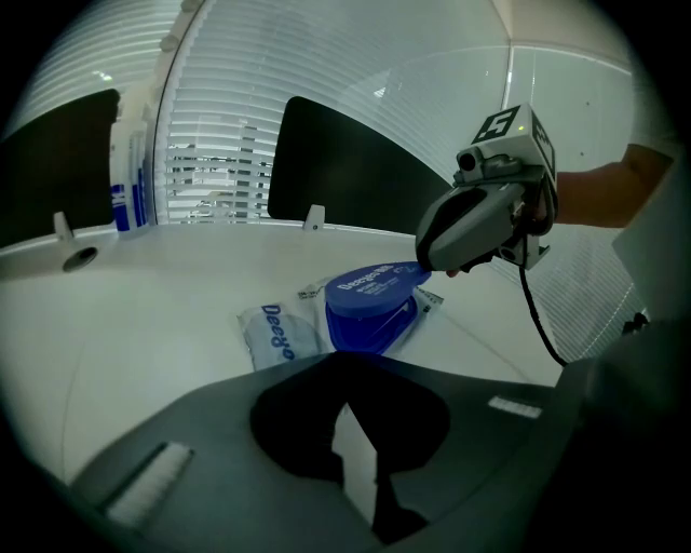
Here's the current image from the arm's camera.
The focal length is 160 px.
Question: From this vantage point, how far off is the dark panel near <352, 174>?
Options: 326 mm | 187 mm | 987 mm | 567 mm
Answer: 326 mm

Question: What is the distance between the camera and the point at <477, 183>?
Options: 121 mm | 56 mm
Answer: 121 mm

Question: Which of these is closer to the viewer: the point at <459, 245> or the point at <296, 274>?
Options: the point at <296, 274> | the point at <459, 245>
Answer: the point at <459, 245>

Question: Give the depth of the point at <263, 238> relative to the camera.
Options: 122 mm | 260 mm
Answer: 260 mm

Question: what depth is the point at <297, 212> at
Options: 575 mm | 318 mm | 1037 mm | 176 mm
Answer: 318 mm

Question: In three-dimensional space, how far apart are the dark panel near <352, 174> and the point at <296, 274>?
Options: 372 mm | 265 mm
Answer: 265 mm

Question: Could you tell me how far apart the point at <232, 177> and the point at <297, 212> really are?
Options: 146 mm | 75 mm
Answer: 146 mm

